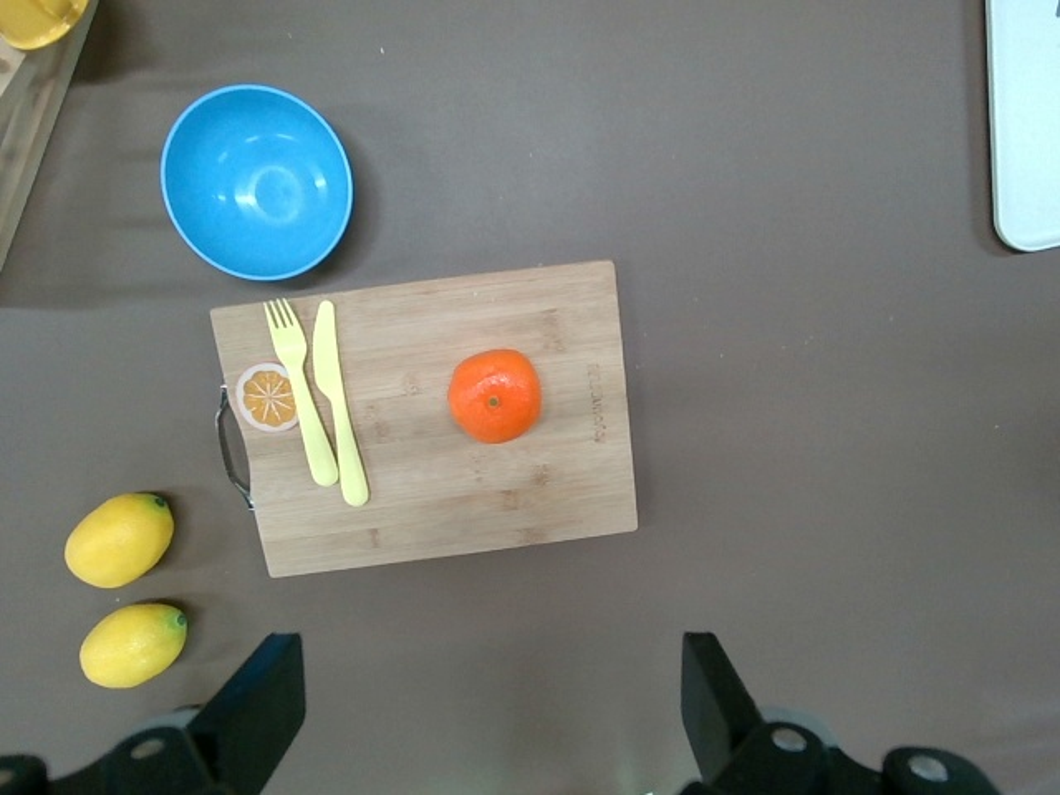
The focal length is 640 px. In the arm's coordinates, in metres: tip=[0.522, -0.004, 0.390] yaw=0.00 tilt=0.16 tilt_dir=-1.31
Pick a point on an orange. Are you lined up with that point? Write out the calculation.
Orange: pixel (494, 388)
Spot straight below the gripper: (503, 385)
Offset right in the picture: about -0.006 m
Offset up in the picture: about -0.002 m
Picture right, in the arm's axes = (cos(yaw), sin(yaw)) = (cos(0.00), sin(0.00)) = (1.000, 0.000)
Picture up, in the arm's axes = (-sin(yaw), cos(yaw)) = (0.000, 1.000)
Move = offset right * picture right + offset up * picture up = -0.006 * (1.000, 0.000) + (-0.002) * (0.000, 1.000) = (-0.006, -0.002) m
Goal = tip + move = (0.522, -0.004) + (-0.006, -0.002) = (0.516, -0.006) m
Length of the move = sqrt((-0.006)^2 + (-0.002)^2) = 0.006 m
Lined up (within 0.02 m)? 0.006 < 0.02, so yes
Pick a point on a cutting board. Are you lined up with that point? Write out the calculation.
Cutting board: pixel (451, 496)
Spot straight below the gripper: (503, 385)
Offset right in the picture: about -0.048 m
Offset up in the picture: about -0.107 m
Picture right, in the arm's axes = (cos(yaw), sin(yaw)) = (cos(0.00), sin(0.00)) = (1.000, 0.000)
Picture up, in the arm's axes = (-sin(yaw), cos(yaw)) = (0.000, 1.000)
Move = offset right * picture right + offset up * picture up = -0.048 * (1.000, 0.000) + (-0.107) * (0.000, 1.000) = (-0.048, -0.107) m
Goal = tip + move = (0.522, -0.004) + (-0.048, -0.107) = (0.474, -0.111) m
Length of the move = sqrt((-0.048)^2 + (-0.107)^2) = 0.117 m
Lined up (within 0.02 m)? 0.117 >= 0.02, so no
